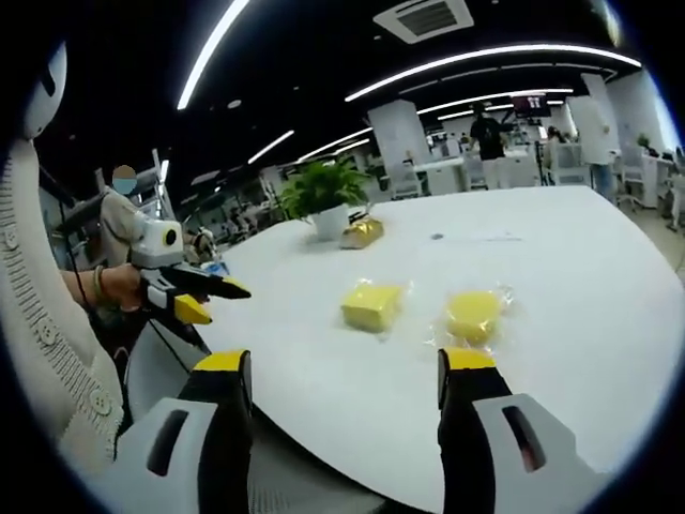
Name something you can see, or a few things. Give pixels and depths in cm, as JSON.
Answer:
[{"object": "potted plant", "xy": [326, 198], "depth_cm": 86.0}, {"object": "round block", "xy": [475, 315], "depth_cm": 25.4}, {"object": "square block", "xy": [371, 305], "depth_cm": 35.9}, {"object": "small gold packet", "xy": [362, 232], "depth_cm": 73.7}]

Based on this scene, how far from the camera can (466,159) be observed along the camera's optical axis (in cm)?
264.3

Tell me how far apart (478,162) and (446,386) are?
323.7 centimetres

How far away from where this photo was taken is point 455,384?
0.07 m

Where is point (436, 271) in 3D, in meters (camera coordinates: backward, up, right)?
(-0.459, -0.037, 0.198)

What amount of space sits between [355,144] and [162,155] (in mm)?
4506

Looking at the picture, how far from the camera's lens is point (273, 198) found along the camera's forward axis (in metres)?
5.50

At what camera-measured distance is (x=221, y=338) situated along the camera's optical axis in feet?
1.53

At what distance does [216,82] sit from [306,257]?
11.008 ft

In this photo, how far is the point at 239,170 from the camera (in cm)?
510.0

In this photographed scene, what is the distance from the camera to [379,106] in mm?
4769

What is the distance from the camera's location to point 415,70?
2879mm

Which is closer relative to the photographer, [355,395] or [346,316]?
[355,395]

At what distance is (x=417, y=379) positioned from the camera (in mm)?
240

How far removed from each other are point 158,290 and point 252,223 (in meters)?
5.62

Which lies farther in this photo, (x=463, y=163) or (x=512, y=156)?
(x=463, y=163)

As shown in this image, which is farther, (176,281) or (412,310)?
(412,310)

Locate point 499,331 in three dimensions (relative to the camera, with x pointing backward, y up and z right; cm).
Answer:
(-24.9, -10.8, 21.8)
